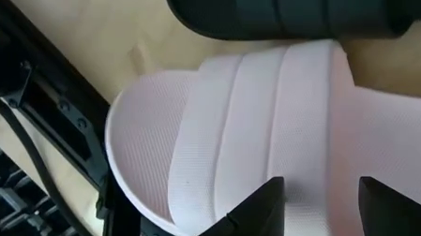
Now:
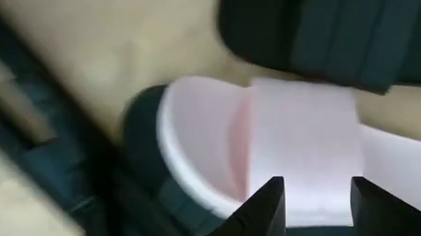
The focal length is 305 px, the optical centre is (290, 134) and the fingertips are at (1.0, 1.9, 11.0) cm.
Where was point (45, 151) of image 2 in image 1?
[91, 161]
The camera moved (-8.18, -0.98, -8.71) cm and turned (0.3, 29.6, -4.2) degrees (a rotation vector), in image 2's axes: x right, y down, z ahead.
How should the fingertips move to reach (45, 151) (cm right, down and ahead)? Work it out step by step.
Same point in image 1: (91, 161)
Lens distortion: small
Without the rotation = (91, 161) rotated by (-0.3, -29.6, 4.2) degrees = (-306, 150)
Parallax in x = -306 - 45 = -351 px
Pixels from centre = -306 - 290 = -596 px
Depth = (focal length × move right - pixels from centre × move ahead) / parallax = (305 × (-8.18) - (-596) × (-8.71)) / (-351) = (-2494.9 - 5191.16) / (-351) = -7686.06 / (-351) = 21.9 cm
Right of the camera ≈ -17.9 cm
Down from the camera ≈ 1.2 cm
Offset = (right, down, depth) - fingertips = (-17.9, 1.2, 21.9) - (1.0, 1.9, 11.0) = (-18.9, -0.7, 10.9) cm
Between the fingers? no
